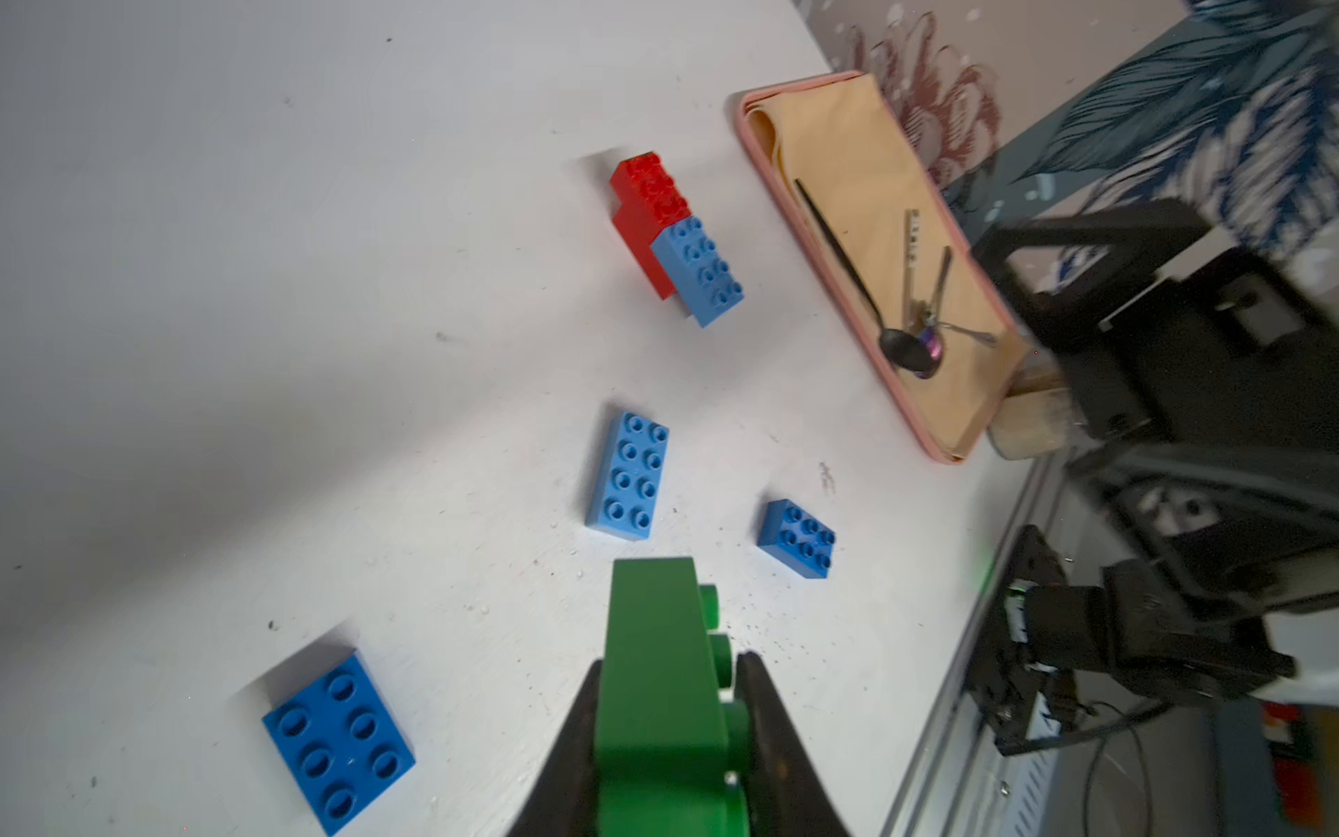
Prompt: Gust hitting the studs-up blue brick at (337, 736) on its outward-facing side: would it move right or left in the photo?
A: right
B: left
Response: A

Prompt: A person facing toward the camera: which side of the studs-up blue brick at (337, 736) is the blue lego brick at (621, 515) on for them, left or right?
A: left
B: right
Response: A

